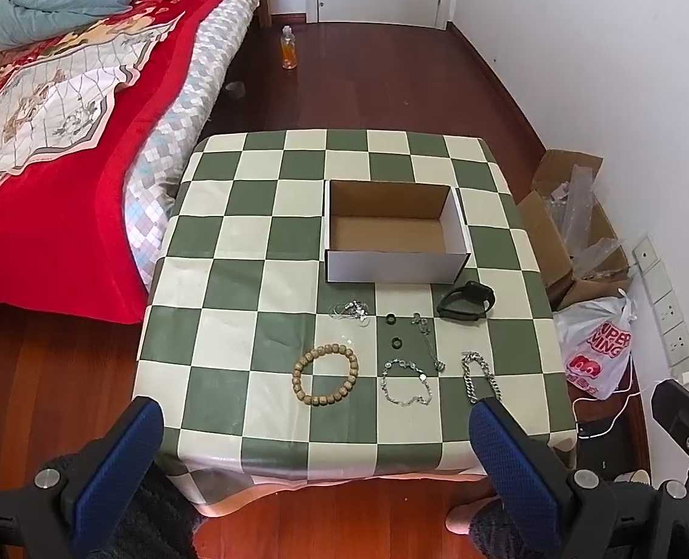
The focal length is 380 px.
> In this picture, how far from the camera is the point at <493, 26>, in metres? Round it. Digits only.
1.51
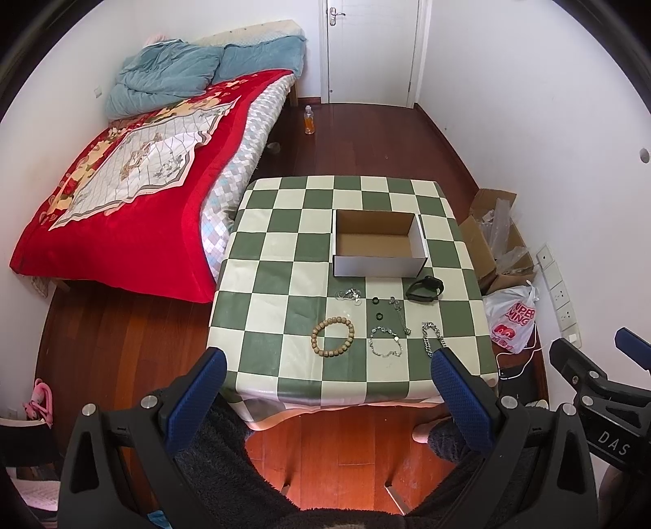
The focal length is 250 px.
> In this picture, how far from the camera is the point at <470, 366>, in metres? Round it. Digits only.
0.40
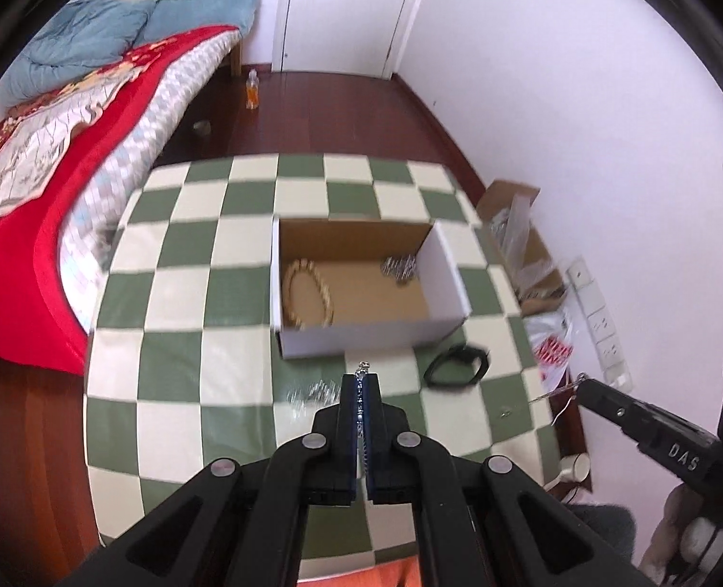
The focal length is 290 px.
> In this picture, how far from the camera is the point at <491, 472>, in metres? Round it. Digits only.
0.06
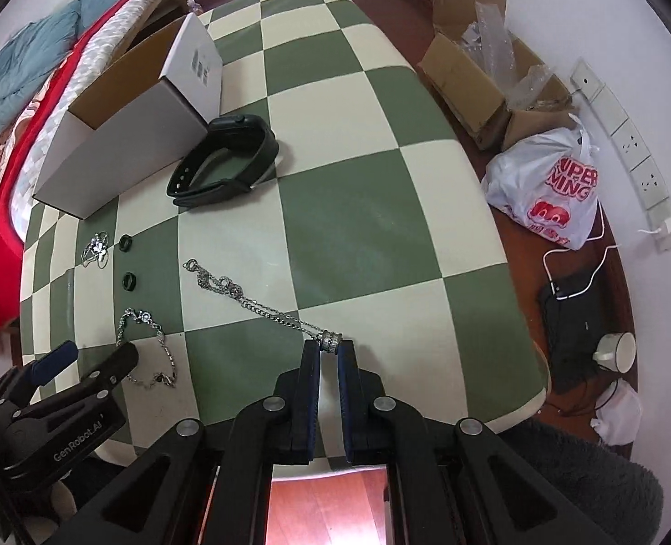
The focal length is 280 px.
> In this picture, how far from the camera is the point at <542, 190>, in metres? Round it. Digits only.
0.42
